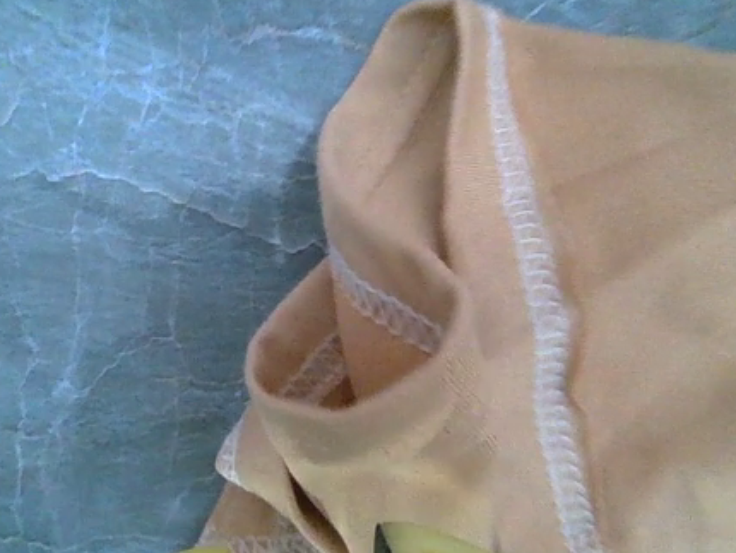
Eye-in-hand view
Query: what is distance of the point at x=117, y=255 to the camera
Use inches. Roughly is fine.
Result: about 5 inches
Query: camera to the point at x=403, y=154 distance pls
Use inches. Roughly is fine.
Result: about 6 inches
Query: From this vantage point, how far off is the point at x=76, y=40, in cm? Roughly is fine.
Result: about 13 centimetres
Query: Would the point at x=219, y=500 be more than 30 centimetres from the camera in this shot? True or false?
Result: false
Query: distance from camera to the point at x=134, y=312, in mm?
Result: about 133 millimetres
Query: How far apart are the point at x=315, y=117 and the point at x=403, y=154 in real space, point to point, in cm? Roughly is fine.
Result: about 2 centimetres
